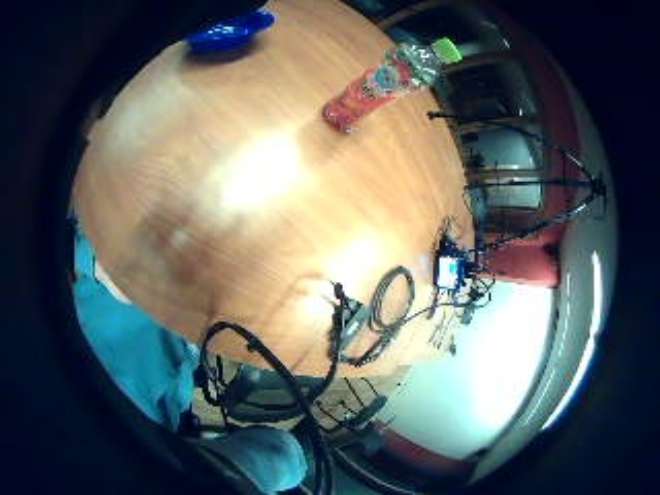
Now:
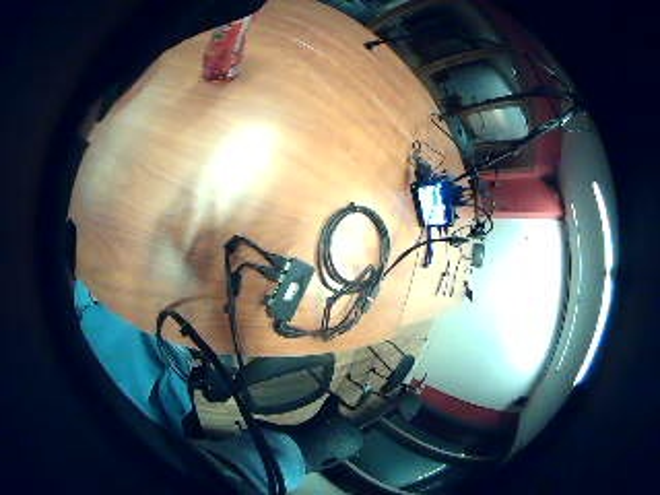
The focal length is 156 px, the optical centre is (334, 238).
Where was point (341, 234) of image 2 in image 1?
[389, 289]
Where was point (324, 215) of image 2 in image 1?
[382, 273]
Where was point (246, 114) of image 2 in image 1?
[352, 176]
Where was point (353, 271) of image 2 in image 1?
[389, 318]
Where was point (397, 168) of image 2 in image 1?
[429, 237]
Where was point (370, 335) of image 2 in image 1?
[381, 368]
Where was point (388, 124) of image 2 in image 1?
[431, 201]
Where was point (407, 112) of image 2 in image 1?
[445, 188]
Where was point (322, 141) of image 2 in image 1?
[393, 214]
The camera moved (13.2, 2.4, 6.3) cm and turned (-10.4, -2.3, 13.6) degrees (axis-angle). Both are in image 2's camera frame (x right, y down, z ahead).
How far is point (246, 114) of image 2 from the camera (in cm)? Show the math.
Same point in image 1: (352, 176)
Lens distortion: too large to triangulate
Estimated depth ≈ 15.9 cm
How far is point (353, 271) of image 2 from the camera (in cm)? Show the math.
Same point in image 1: (389, 318)
Lens distortion: too large to triangulate
Estimated depth ≈ 28.2 cm
